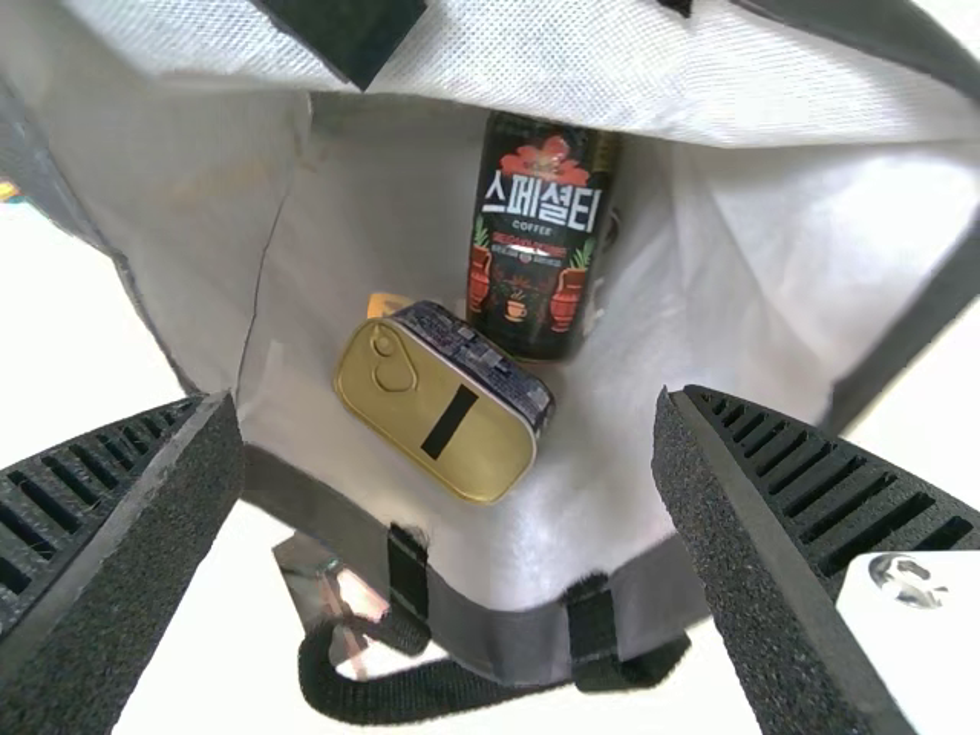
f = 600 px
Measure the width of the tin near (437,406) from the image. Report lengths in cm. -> roughly 7.0 centimeters
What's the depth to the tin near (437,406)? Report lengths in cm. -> roughly 27.9 centimeters
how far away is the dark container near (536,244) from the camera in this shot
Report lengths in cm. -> roughly 29.0 centimeters
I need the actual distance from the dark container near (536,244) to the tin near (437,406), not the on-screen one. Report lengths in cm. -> roughly 9.1 centimeters
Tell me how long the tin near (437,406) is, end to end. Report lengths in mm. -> roughly 101 millimeters
